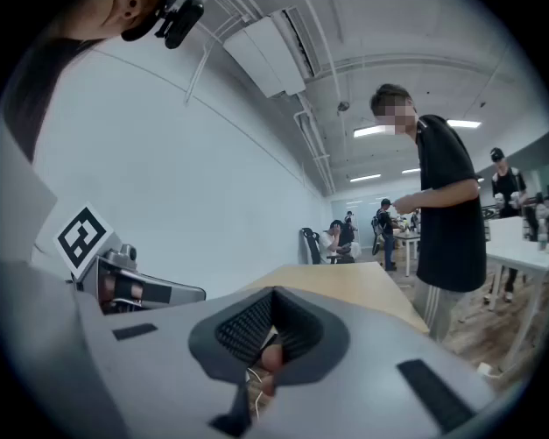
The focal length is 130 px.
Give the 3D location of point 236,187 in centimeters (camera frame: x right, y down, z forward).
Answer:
(-30.3, -26.1, 102.4)

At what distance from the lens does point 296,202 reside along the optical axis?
7.297 ft

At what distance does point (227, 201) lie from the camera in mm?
923

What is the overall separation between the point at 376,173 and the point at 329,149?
7.697 ft

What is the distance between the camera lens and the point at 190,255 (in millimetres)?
633

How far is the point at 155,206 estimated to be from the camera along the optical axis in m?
0.503

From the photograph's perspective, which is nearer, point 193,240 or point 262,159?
point 193,240

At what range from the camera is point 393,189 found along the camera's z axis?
406.8 cm

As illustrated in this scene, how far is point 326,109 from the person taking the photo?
7.466 ft

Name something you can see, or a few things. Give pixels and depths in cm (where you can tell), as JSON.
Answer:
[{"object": "desk", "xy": [361, 286], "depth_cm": 65.9}, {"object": "person", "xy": [449, 204]}]

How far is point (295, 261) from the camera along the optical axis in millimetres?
1857

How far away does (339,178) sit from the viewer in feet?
17.653

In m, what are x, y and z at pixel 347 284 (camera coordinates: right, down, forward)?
(0.470, 0.418, 0.738)

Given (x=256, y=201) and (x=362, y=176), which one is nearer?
(x=256, y=201)

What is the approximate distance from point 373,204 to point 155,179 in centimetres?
611.4

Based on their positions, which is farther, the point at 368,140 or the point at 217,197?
the point at 368,140

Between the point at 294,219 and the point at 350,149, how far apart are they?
3.723 metres

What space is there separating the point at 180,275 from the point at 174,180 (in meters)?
0.505
